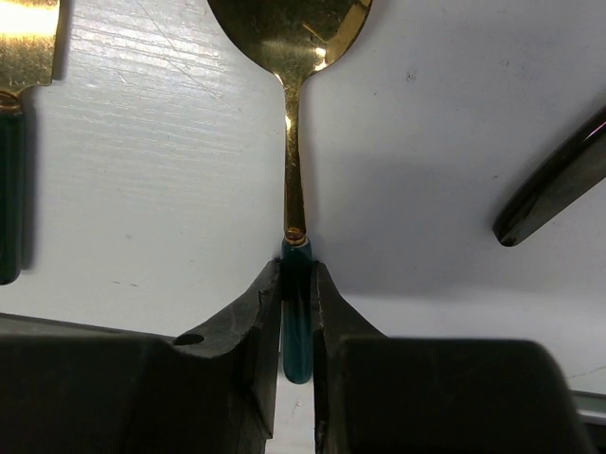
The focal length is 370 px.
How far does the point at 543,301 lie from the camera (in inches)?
6.01

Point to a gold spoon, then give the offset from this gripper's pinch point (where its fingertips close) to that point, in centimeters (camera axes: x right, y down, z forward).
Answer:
[291,56], offset (0.0, -6.3, -5.1)

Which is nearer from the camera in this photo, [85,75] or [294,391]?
[85,75]

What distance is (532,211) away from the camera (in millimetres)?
120

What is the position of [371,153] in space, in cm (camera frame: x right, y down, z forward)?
(1.9, -2.3, 11.8)

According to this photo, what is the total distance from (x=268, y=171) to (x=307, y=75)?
0.035 meters

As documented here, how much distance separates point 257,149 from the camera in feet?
0.389

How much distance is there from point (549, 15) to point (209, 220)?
11.8cm

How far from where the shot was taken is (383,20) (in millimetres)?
95

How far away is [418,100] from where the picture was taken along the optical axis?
0.350ft

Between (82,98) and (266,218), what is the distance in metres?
0.068

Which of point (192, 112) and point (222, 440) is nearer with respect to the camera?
point (222, 440)

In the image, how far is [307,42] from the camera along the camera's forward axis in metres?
0.096

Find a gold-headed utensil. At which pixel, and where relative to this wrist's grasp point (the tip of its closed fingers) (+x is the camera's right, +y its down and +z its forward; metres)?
(24,38), offset (-0.072, -0.069, -0.049)

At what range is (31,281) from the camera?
0.161 meters

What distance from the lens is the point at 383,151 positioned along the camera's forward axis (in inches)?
4.60

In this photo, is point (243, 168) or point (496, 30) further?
point (243, 168)

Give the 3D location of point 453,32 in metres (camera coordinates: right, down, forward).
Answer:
(0.037, -0.050, 0.096)

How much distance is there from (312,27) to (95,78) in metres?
0.065
